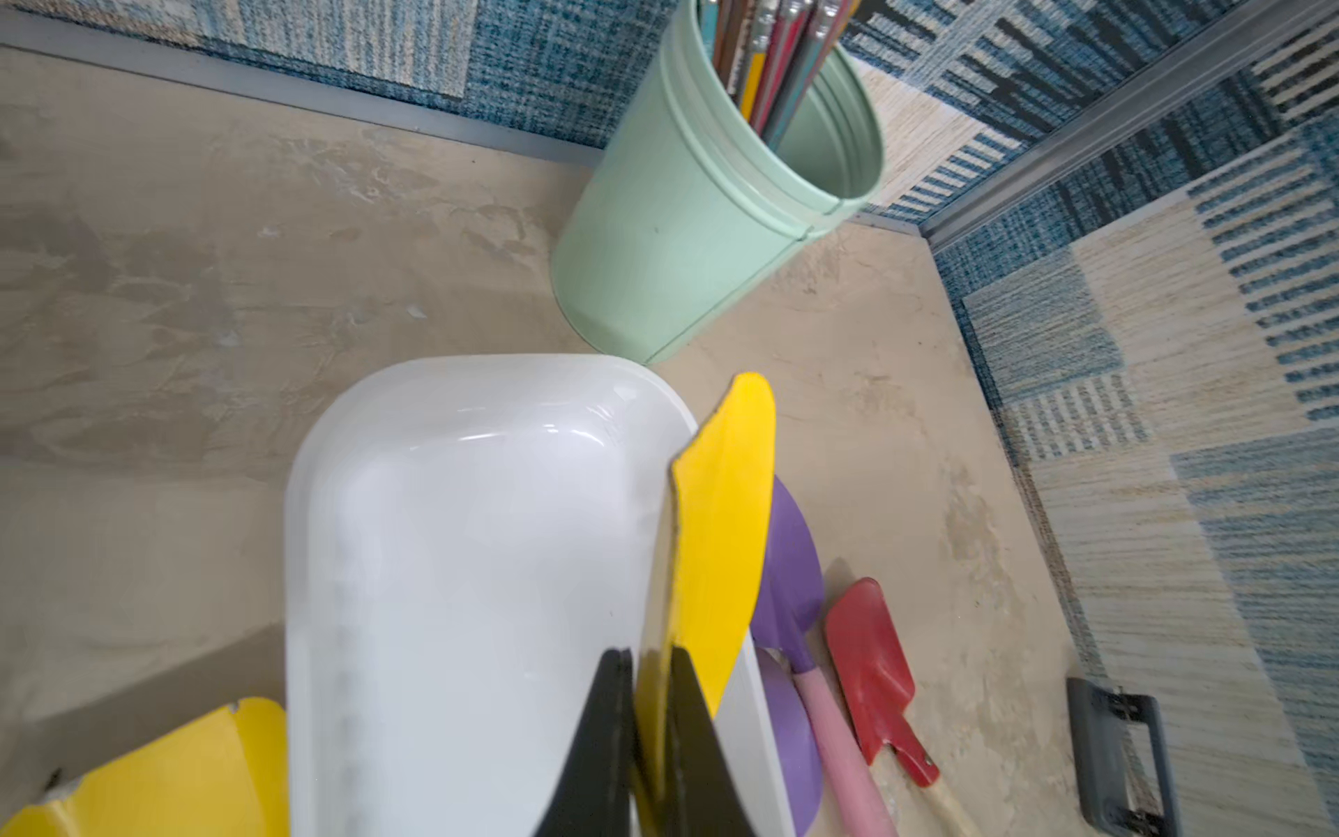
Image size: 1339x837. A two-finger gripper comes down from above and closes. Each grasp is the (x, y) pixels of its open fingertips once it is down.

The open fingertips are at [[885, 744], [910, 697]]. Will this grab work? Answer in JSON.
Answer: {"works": false, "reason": "misses"}

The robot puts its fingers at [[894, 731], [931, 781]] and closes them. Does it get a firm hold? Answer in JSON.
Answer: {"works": true}

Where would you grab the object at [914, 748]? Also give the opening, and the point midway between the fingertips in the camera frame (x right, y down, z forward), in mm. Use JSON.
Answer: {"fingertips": [[900, 785], [924, 734]], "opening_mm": 40, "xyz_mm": [176, 218, 308]}

